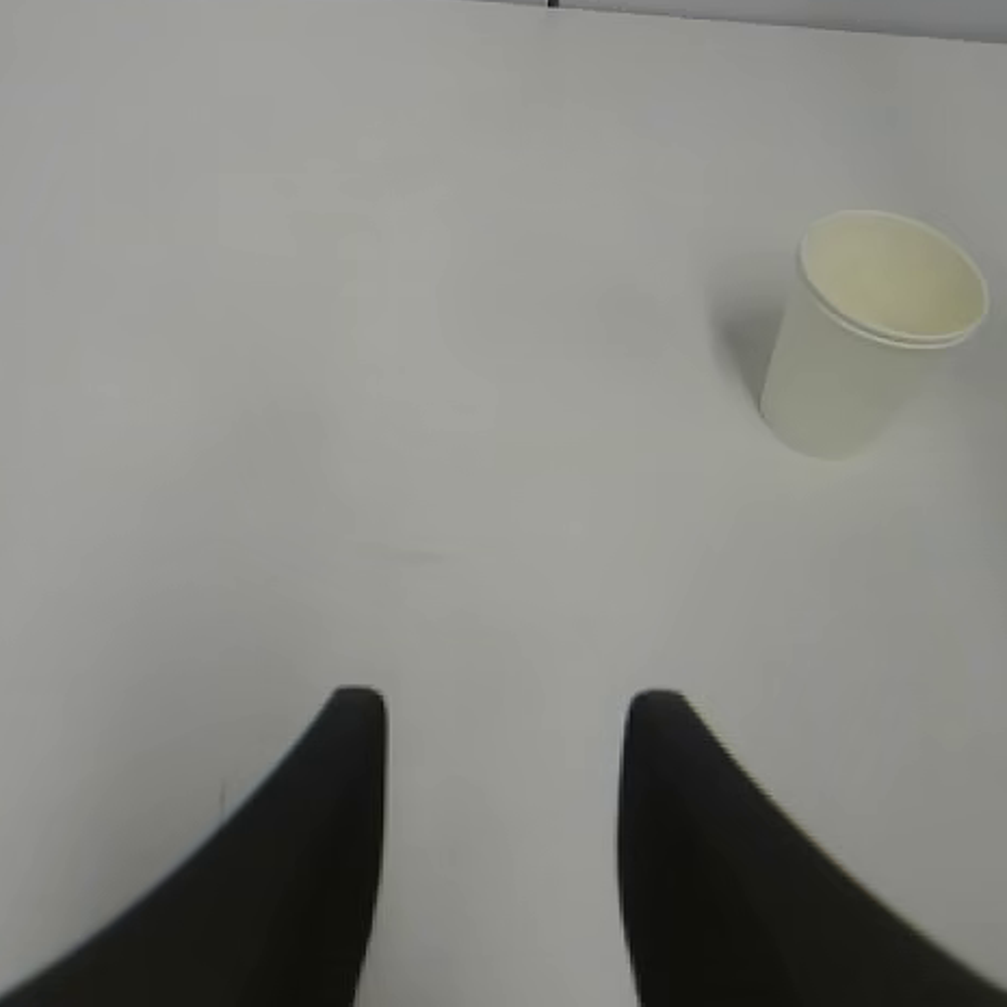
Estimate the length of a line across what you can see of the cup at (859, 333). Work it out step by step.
True span ≈ 6.5 cm
Endpoints: (797, 276), (918, 387)
Apparent span = √((918 − 797)² + (387 − 276)²) = 164 px
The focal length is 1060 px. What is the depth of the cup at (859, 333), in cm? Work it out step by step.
Distance = focal length × true span / apparent span = 1060 × 6.5 / 164 = 42.0 cm
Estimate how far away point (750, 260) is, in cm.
54.0
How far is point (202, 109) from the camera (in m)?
0.574
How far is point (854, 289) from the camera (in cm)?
45.6
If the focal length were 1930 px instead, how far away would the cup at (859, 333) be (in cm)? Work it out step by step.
Distance = focal length × true span / apparent span = 1930 × 6.5 / 164 = 76.5 cm
